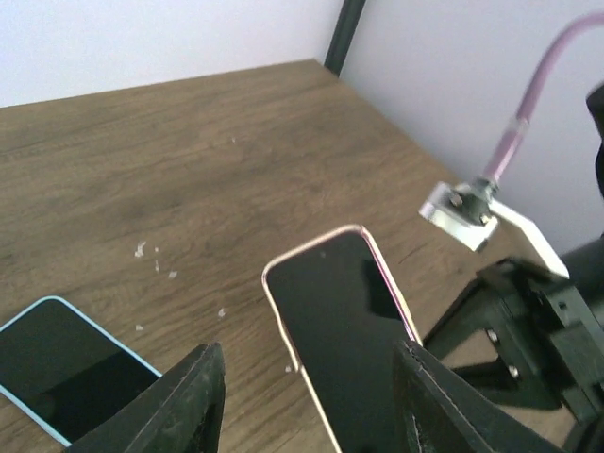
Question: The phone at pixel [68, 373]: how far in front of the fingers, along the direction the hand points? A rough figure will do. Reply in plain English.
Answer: In the pointing direction, the distance still to close between the jaws and the phone at pixel [68, 373] is 0.15 m.

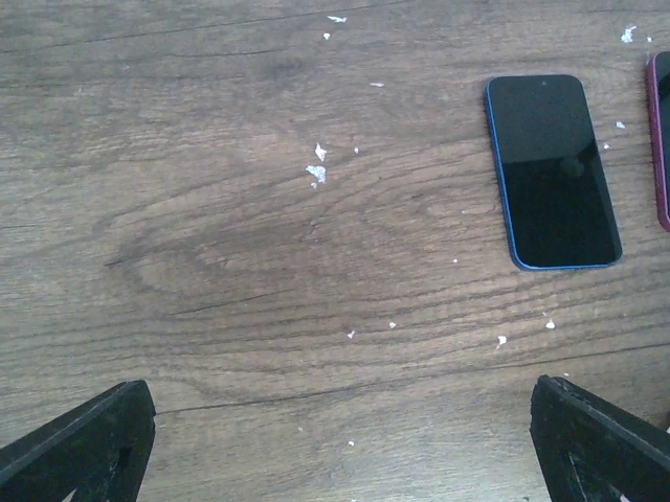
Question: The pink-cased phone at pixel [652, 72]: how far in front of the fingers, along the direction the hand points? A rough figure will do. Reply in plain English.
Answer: In the pointing direction, the distance still to close between the jaws and the pink-cased phone at pixel [652, 72] is 0.26 m.

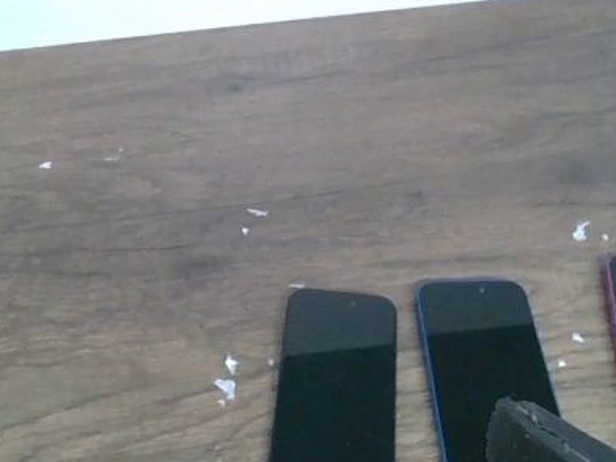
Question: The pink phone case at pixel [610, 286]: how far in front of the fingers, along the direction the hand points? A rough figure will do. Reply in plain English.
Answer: In the pointing direction, the distance still to close between the jaws and the pink phone case at pixel [610, 286] is 0.28 m.

